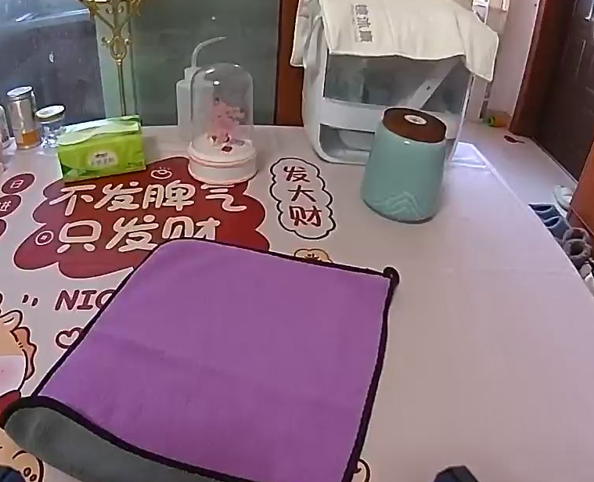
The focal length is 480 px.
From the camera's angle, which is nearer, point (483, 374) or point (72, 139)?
point (483, 374)

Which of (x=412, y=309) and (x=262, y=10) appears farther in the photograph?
(x=262, y=10)

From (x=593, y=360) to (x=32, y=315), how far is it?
0.669 meters

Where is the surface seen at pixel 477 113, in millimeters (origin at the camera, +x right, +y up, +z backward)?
(1352, 991, -3340)

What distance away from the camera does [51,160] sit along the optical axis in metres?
0.752

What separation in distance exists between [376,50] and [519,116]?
120.54 inches

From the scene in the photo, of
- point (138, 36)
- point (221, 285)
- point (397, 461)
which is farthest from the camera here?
point (138, 36)

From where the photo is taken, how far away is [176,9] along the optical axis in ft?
2.624

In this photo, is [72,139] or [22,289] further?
[72,139]

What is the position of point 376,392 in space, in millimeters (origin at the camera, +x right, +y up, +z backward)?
(78, -141, -435)

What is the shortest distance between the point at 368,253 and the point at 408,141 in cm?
15.8

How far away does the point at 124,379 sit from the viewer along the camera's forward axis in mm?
410

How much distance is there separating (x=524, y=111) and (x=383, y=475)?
11.341 ft

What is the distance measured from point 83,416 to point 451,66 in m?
0.692

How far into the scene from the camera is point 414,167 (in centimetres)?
62.7

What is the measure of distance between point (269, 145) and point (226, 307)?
16.41 inches

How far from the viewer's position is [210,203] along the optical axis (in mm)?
666

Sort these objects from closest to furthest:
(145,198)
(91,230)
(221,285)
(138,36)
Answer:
(221,285)
(91,230)
(145,198)
(138,36)

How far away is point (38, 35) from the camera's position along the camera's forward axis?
2.519 feet

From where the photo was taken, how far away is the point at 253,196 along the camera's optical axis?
69.5cm

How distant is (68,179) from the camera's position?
685 mm

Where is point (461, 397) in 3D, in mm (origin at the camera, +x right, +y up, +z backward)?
(168, -149, -441)

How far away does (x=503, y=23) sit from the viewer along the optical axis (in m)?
2.958
